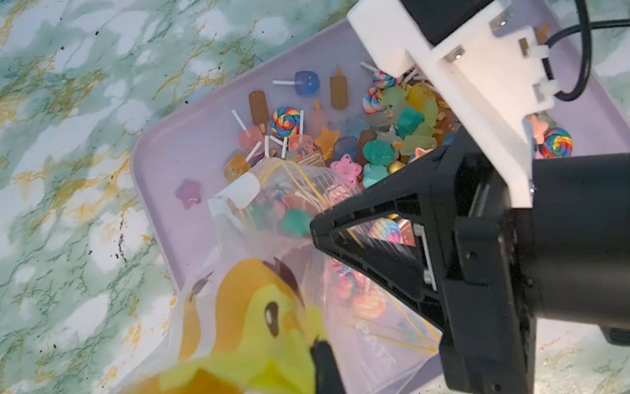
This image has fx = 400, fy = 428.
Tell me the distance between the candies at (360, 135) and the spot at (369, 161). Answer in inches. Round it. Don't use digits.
one inch
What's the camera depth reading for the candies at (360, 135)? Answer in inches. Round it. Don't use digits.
thirteen inches
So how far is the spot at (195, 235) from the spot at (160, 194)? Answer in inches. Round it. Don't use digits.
two inches
